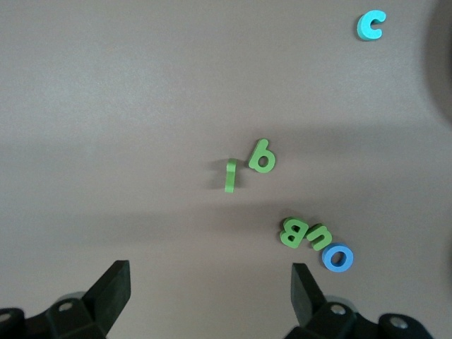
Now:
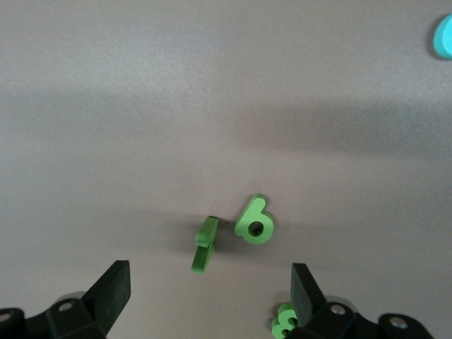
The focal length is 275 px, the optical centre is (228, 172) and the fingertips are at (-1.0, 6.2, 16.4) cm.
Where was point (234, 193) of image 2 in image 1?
[245, 140]
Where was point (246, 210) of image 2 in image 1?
[256, 148]
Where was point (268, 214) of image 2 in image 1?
[270, 151]
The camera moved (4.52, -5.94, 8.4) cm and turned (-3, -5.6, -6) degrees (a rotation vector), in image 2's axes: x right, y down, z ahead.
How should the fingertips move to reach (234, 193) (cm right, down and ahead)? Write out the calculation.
Match in image 1: (245, 140)
Lens distortion: small
Corrected for the turn = (245, 140) rotated by (3, 5.6, 6) degrees = (277, 128)
Shift in y = 128 - 193 = -65 px
Pixels from centre = 128 - 172 = -44 px
Depth = (focal length · move down - pixels from centre · move ahead) / shift = (275 · (-5.94) - (-44) · 8.4) / (-65) = (-1633.5 - (-369.6)) / (-65) = -1263.9 / (-65) = 19.4 cm
Right of the camera = (x - centre x) · depth / focal length = (234 - 228) · 19.4 / 275 = 0.4 cm
Down from the camera = (y - centre y) · depth / focal length = (193 - 172) · 19.4 / 275 = 1.5 cm
Offset = (right, down, depth) - fingertips = (0.4, 1.5, 19.4) - (-1.0, 6.2, 16.4) = (1.4, -4.7, 3.0) cm
Is that point where the fingertips would close? no
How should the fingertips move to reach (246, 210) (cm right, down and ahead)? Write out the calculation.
Match in image 1: (256, 148)
Lens distortion: small
Corrected for the turn = (256, 148) rotated by (3, 5.6, 6) degrees = (287, 138)
Shift in y = 138 - 210 = -72 px
Pixels from centre = 138 - 172 = -34 px
Depth = (focal length · move down - pixels from centre · move ahead) / shift = (275 · (-5.94) - (-34) · 8.4) / (-72) = (-1633.5 - (-285.6)) / (-72) = -1347.9 / (-72) = 18.7 cm
Right of the camera = (x - centre x) · depth / focal length = (246 - 228) · 18.7 / 275 = 1.2 cm
Down from the camera = (y - centre y) · depth / focal length = (210 - 172) · 18.7 / 275 = 2.6 cm
Offset = (right, down, depth) - fingertips = (1.2, 2.6, 18.7) - (-1.0, 6.2, 16.4) = (2.2, -3.6, 2.3) cm
Is that point where the fingertips would close? no
